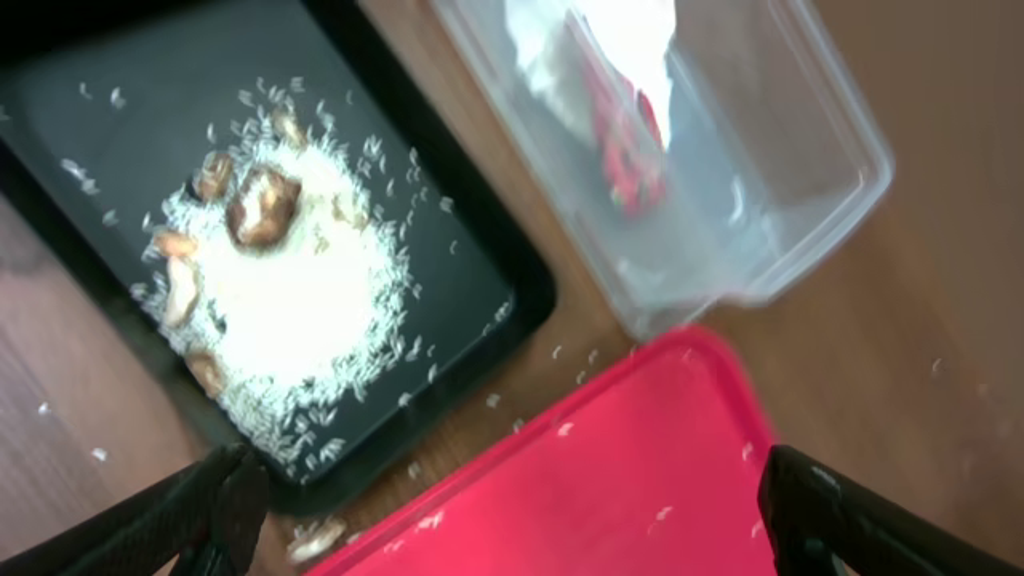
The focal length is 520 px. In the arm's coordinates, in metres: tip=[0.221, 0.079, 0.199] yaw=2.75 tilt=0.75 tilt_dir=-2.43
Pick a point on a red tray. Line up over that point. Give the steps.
Red tray: pixel (613, 493)
Spot straight below the gripper: (365, 419)
Error right in the image ≈ 0.156 m
Error up in the image ≈ -0.048 m
Image right, in the arm's axes = (cos(yaw), sin(yaw)) = (cos(2.75), sin(2.75)) = (-0.924, 0.382)
Image up, in the arm's axes = (-sin(yaw), cos(yaw)) = (-0.382, -0.924)
Move = error right × image right + error up × image up = 0.156 × (-0.924, 0.382) + (-0.048) × (-0.382, -0.924) = (-0.126, 0.104) m
Target = tip + move = (0.221, 0.079) + (-0.126, 0.104) = (0.095, 0.183) m
Distance to move = √((-0.126)² + 0.104²) = 0.163 m
Already lined up (within 0.02 m)? 0.163 ≥ 0.02, so no
